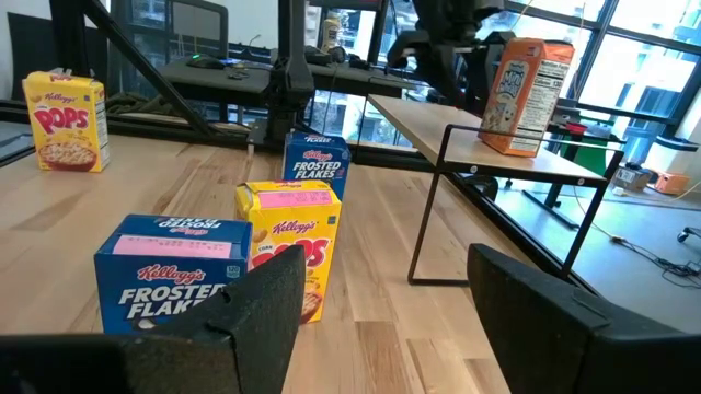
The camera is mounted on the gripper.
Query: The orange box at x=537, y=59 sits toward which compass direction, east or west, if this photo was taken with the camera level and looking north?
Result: East
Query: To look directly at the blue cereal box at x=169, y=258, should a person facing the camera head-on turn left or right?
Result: Right
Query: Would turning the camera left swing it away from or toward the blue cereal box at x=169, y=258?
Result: Toward
